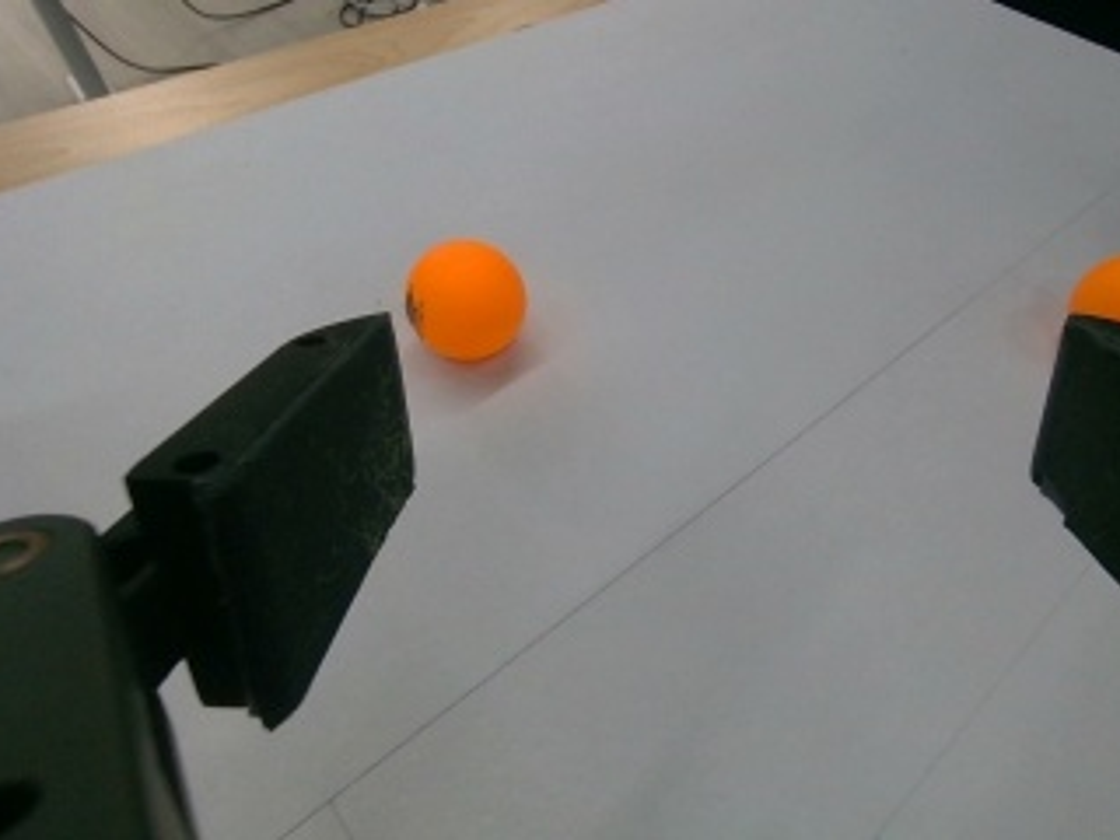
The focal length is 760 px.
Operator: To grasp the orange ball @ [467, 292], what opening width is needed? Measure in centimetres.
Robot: It measures about 3.7 cm.
